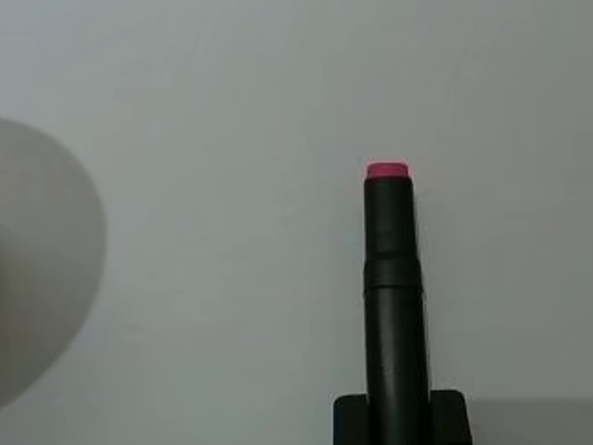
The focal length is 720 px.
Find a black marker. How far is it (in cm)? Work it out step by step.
Pixel: (390, 312)
Opposite edges: (366, 361), (427, 357)
Size in the image = sqrt((427 - 366)^2 + (361 - 357)^2) = 61 px
Physical size ≈ 1.4 cm
Depth = focal length * physical size / size in the image = 720 * 1.4 / 61 = 16.5 cm
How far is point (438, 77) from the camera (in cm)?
25.6
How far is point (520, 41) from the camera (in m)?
0.263
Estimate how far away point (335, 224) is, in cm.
23.3
